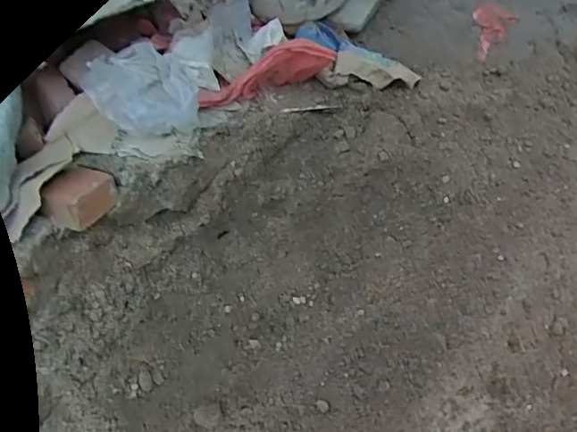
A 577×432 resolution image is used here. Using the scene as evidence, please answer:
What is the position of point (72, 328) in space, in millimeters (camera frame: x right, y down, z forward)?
(-303, 157, 702)

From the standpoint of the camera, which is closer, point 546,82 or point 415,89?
point 415,89

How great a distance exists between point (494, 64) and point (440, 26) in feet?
0.469

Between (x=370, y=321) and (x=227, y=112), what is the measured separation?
0.410 metres

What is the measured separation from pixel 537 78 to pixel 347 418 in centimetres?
83.3

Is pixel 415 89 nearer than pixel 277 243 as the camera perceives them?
No

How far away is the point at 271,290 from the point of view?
0.862 metres

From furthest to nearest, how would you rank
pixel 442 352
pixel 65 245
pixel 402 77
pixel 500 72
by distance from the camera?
pixel 500 72, pixel 402 77, pixel 442 352, pixel 65 245

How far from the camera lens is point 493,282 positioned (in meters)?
0.768

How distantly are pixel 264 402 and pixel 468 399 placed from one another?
0.972 feet

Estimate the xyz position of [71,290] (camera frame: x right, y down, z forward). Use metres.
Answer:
(-0.301, 0.103, 0.691)

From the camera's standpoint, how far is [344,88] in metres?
0.882

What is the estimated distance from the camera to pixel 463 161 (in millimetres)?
869

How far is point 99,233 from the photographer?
70.6cm

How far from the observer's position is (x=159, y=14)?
2.694 feet

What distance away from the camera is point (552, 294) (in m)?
0.794

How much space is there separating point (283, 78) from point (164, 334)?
0.462 meters

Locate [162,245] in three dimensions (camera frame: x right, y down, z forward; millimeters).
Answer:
(-191, 45, 756)

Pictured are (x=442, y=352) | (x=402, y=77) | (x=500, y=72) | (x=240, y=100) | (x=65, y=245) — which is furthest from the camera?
(x=500, y=72)

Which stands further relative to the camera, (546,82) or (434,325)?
(546,82)

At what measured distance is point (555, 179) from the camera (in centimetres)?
90.1

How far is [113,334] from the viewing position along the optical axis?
73.0cm
